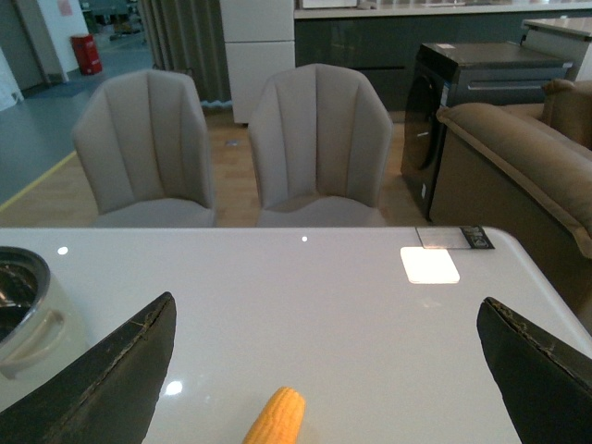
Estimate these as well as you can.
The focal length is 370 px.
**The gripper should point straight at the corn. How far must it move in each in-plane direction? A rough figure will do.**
Shift it 1 inch left and 11 inches down.

